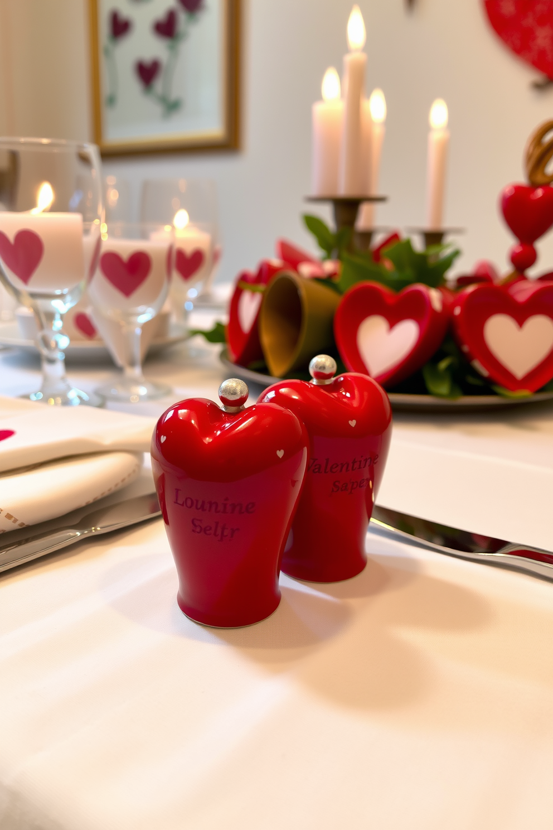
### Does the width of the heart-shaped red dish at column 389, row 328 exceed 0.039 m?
Yes.

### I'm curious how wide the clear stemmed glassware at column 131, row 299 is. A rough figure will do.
Approx. 0.06 m.

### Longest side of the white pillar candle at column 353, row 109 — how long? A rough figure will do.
Approx. 0.16 m.

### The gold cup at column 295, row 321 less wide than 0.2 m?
Yes.

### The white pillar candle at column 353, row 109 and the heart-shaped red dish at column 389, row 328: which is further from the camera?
The white pillar candle.

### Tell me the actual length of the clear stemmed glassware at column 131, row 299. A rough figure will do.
Approx. 0.13 m.

